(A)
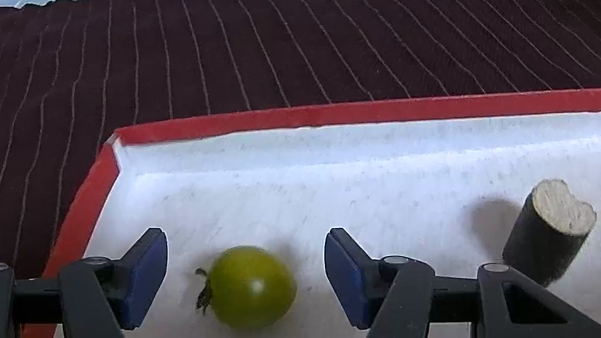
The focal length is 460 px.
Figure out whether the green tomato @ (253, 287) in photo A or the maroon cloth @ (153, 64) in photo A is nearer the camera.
green tomato

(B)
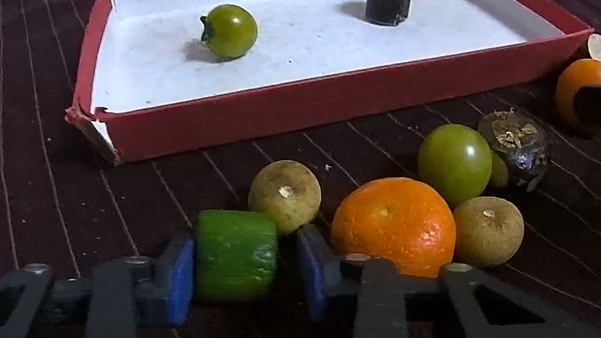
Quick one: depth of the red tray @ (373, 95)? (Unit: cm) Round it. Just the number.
22

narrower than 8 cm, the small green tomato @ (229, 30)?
Yes.

